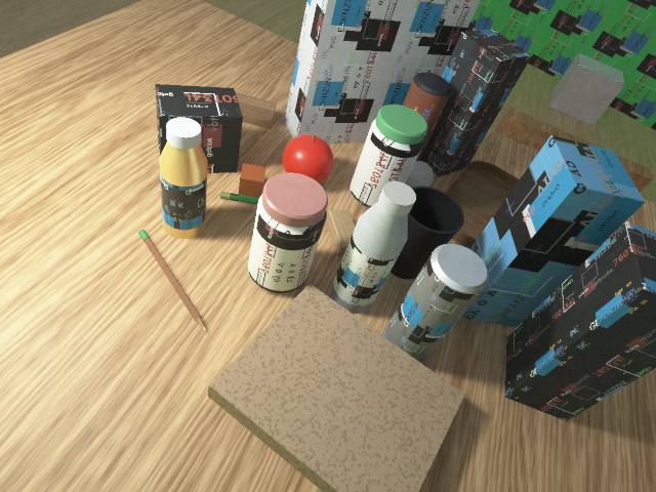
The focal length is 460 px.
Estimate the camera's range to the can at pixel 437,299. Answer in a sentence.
Looking through the camera, the can at pixel 437,299 is about 38.5 centimeters away.
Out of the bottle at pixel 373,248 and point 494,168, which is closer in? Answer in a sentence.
Of the bottle at pixel 373,248 and point 494,168, the camera is closer to the bottle at pixel 373,248.
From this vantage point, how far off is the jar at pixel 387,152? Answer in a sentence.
The depth at the jar at pixel 387,152 is 53.1 centimeters.
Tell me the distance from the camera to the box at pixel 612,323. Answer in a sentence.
The z-distance from the camera to the box at pixel 612,323 is 35.2 centimeters.
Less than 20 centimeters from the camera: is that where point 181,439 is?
Nope
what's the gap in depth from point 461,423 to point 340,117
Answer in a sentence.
Depth-wise, point 340,117 exceeds point 461,423 by 21.0 centimeters.
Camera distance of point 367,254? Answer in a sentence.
The distance from the camera to point 367,254 is 42.0 centimeters.
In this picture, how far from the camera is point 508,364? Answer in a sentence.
The depth at point 508,364 is 48.4 centimeters.
